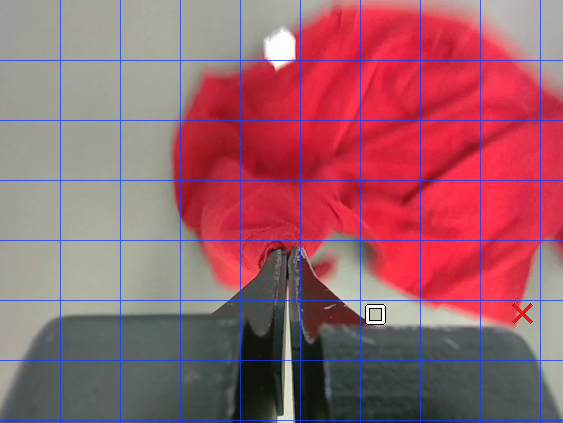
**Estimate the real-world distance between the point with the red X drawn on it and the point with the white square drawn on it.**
~0.198 meters.

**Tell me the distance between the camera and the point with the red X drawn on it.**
~0.428 meters.

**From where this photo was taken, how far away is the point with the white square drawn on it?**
~0.396 meters.

